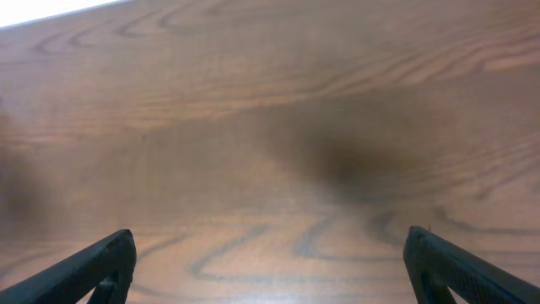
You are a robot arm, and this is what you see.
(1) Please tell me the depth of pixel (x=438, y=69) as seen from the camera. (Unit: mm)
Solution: 401mm
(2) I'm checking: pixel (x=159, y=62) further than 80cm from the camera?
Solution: no
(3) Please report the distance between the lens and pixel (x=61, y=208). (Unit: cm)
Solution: 41.3cm
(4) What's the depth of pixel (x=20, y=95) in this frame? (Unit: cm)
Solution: 52.7cm
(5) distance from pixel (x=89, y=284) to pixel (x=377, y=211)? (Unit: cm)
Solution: 32.5cm
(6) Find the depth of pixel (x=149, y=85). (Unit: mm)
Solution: 481mm
